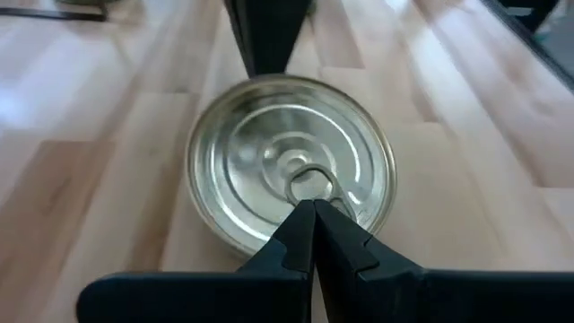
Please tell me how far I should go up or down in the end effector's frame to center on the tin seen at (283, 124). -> up by 31mm
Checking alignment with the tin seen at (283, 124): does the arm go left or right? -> left
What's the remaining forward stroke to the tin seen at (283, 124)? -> 18mm
